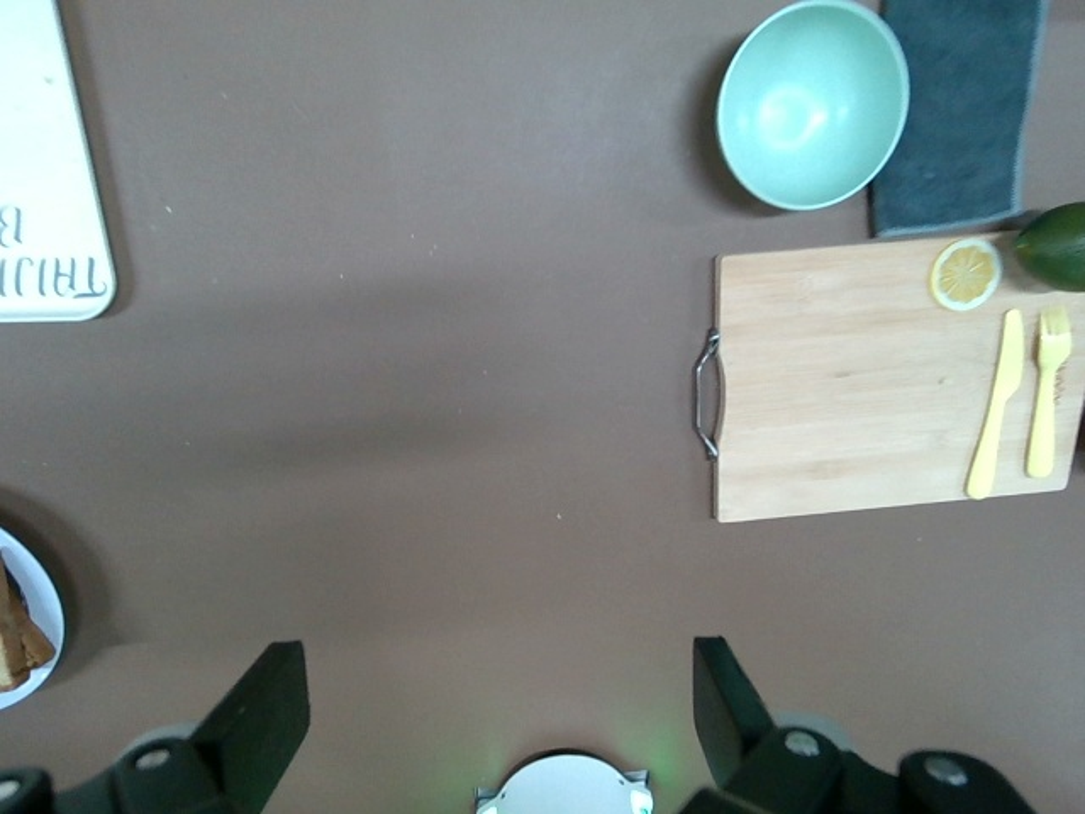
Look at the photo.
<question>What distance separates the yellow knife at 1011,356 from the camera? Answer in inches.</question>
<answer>about 22 inches</answer>
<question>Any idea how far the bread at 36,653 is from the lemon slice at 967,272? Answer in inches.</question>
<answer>about 33 inches</answer>
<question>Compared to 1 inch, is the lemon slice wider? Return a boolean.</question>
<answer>true</answer>
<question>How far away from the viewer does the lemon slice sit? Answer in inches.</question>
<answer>about 21 inches</answer>
